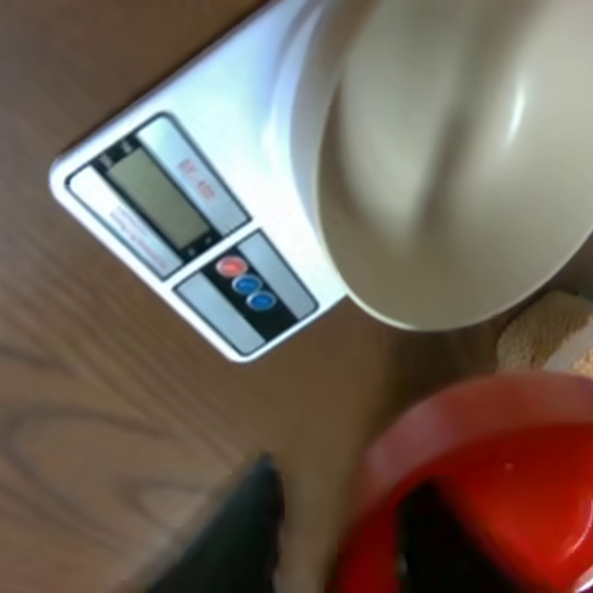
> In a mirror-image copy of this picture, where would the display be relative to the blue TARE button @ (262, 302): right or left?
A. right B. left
A.
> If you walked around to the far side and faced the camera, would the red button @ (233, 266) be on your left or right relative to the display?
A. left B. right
A.
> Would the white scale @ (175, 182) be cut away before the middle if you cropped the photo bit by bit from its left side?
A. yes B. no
A.
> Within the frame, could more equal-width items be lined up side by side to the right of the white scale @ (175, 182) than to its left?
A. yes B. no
A.
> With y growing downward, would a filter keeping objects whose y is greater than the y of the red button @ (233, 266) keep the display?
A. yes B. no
B.
